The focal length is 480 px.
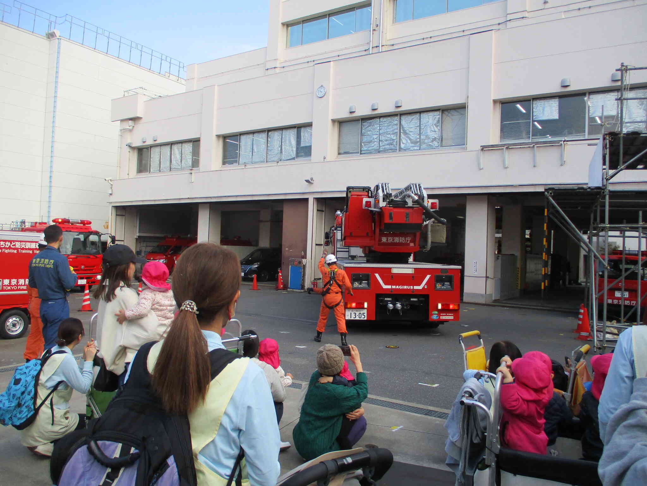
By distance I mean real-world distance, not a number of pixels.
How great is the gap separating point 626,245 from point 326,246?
1487 centimetres

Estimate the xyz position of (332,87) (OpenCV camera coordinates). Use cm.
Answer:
(38, -658, 2009)

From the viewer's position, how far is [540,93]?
1573 centimetres

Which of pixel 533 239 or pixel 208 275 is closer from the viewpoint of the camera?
pixel 208 275

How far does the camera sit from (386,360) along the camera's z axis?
805cm

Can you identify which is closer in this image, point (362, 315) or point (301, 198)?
point (362, 315)

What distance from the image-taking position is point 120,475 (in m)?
1.49

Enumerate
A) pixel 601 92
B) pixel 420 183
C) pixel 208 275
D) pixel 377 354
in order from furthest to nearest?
pixel 420 183 → pixel 601 92 → pixel 377 354 → pixel 208 275

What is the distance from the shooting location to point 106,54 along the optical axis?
35500 mm

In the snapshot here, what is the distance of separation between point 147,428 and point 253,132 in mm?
22300

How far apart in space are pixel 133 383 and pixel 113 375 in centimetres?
216

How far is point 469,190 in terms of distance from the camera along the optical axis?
54.6ft

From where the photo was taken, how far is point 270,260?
26.1 metres

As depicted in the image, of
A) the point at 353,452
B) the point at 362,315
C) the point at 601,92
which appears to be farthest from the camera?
the point at 601,92

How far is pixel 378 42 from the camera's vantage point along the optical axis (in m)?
22.5

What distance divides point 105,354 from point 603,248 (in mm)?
17846

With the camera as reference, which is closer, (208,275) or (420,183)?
(208,275)

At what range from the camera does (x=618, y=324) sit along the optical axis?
8969 mm

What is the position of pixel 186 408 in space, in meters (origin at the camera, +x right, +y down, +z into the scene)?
(-0.44, 0.53, 1.52)

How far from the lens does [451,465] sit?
3609mm

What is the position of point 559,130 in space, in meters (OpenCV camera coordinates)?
(7.77, -3.70, 15.60)

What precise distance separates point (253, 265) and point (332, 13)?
13.7m

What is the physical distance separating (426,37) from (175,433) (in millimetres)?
23069
